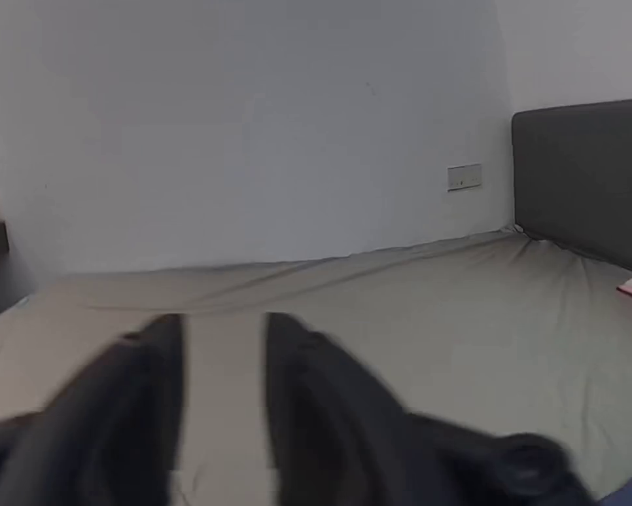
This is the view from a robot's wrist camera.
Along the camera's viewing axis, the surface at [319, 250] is 4.9 feet out.
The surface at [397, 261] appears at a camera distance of 4.6 feet.
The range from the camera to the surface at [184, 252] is 4.6 feet.
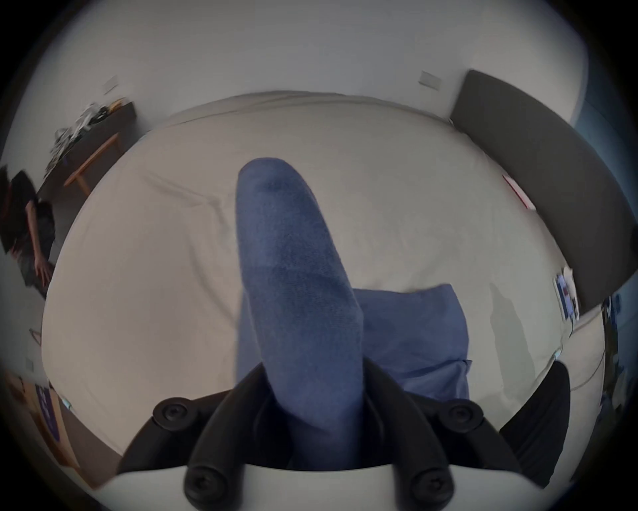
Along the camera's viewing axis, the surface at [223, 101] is 2.5 feet out.
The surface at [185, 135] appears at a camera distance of 1.7 feet.
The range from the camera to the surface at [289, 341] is 0.2 feet.
